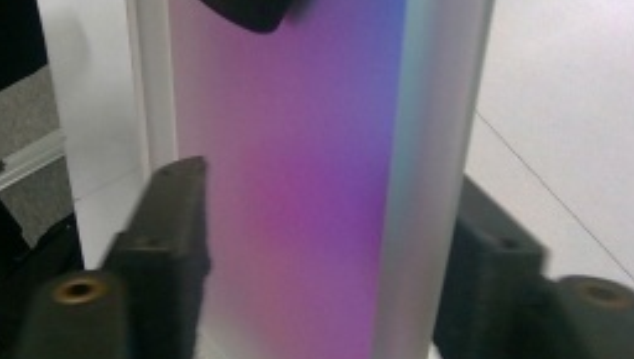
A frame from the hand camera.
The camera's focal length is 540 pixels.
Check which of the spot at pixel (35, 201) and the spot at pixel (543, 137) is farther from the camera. The spot at pixel (35, 201)
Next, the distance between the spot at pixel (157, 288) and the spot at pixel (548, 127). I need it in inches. Approximately 8.4 inches
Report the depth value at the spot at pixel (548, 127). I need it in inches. Approximately 9.6 inches
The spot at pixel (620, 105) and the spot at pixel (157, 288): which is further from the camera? The spot at pixel (620, 105)
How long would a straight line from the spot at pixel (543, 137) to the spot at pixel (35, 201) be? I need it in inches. Approximately 48.5 inches
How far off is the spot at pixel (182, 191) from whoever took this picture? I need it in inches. Approximately 3.6 inches
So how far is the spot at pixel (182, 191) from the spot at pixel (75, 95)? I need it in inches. Approximately 11.0 inches
